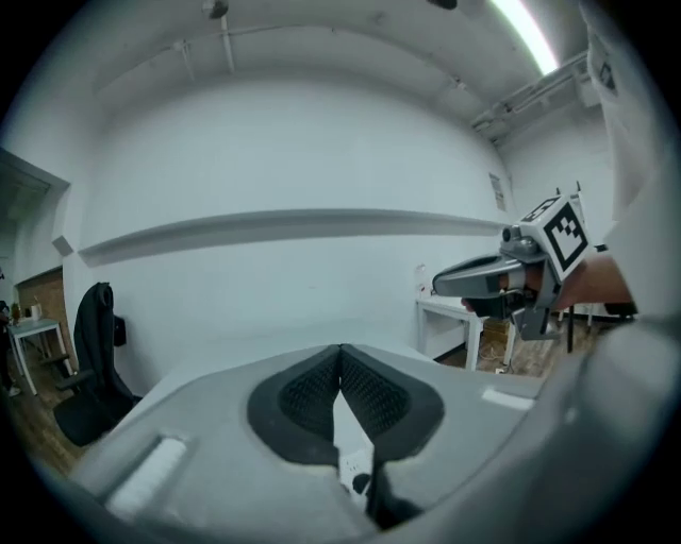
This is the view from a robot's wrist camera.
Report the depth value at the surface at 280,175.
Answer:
916 millimeters
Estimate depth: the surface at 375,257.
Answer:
1241 millimeters
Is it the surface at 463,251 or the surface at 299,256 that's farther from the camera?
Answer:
the surface at 463,251
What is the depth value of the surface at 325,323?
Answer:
1034 millimeters
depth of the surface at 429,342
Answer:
1367 millimeters
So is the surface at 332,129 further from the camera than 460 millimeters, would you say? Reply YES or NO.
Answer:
YES
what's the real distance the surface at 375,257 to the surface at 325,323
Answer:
625 millimeters
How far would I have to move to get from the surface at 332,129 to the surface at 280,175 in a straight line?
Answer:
590 millimeters
